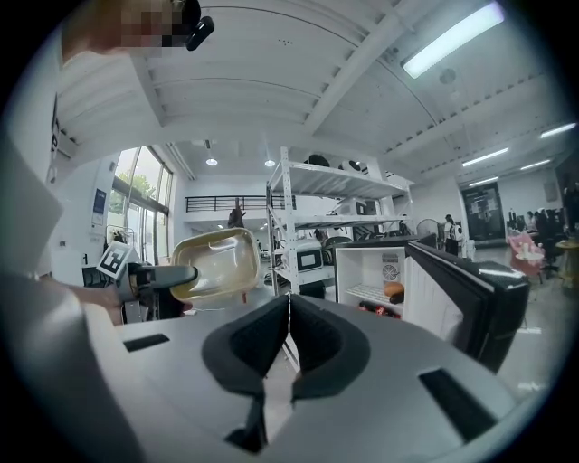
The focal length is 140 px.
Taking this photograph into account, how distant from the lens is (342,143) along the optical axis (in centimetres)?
192.2

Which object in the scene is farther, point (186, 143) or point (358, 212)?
point (186, 143)

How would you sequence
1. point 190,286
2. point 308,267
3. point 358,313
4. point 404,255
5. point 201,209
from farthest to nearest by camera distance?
point 201,209 > point 308,267 > point 404,255 > point 190,286 > point 358,313

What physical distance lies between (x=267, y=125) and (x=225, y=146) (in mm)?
3663

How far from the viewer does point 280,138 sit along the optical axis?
164.1 cm

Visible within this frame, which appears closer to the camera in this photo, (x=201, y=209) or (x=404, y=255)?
(x=404, y=255)

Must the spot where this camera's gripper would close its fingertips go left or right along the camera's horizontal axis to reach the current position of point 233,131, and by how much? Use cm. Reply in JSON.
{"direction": "left", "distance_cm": 69.8}

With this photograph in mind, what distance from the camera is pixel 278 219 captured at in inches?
47.25

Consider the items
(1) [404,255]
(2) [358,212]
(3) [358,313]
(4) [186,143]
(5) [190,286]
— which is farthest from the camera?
(4) [186,143]

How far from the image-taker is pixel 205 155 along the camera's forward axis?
14.827 ft

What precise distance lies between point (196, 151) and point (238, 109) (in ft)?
14.275

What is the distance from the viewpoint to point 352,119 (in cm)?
153.1

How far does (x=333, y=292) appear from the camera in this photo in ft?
4.627

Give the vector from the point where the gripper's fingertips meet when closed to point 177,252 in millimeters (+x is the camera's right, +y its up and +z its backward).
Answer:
(-196, 11, -98)

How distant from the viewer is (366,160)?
2.094m

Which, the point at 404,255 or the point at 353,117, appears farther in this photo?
the point at 353,117

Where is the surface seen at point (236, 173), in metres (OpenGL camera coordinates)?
(-2.605, 2.770, -6.147)

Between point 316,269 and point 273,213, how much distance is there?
64.3 cm

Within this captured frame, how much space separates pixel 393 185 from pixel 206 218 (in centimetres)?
679.7

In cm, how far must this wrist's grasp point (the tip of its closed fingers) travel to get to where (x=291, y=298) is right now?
1.0

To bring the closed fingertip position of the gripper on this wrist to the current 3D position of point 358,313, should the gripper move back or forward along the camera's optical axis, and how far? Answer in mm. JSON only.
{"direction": "back", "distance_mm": 33}

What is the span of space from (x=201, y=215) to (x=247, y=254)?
6.905m

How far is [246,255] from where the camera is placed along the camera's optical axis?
0.766ft

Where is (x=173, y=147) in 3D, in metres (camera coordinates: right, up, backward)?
(-3.945, 2.775, -3.356)

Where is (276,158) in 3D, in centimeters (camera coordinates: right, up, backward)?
(-55.6, 293.6, -524.5)

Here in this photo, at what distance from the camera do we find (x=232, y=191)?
6.183 m

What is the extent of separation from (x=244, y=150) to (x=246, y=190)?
2.156 m
